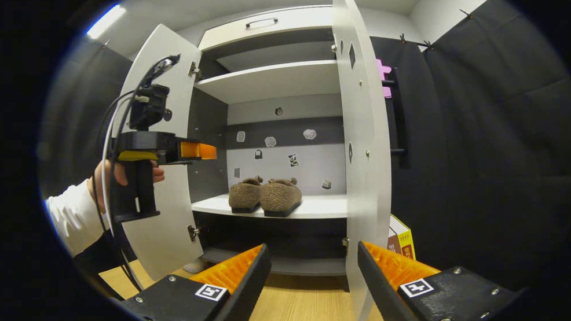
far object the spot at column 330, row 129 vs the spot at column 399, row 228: spot at column 330, row 129
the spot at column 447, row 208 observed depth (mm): 616
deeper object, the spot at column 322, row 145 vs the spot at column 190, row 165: spot at column 322, row 145
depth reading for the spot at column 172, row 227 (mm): 425
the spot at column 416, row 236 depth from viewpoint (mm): 668
